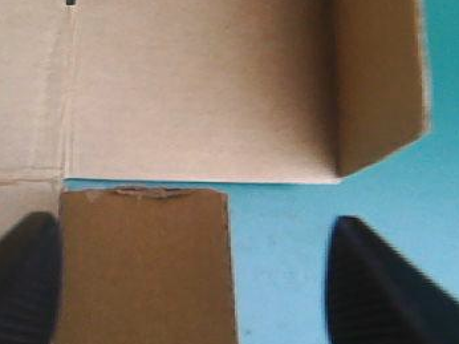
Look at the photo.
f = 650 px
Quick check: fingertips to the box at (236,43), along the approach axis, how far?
I'd say 14.9 cm.

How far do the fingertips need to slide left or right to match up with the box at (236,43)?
Best guess: 1.8 cm to the right.

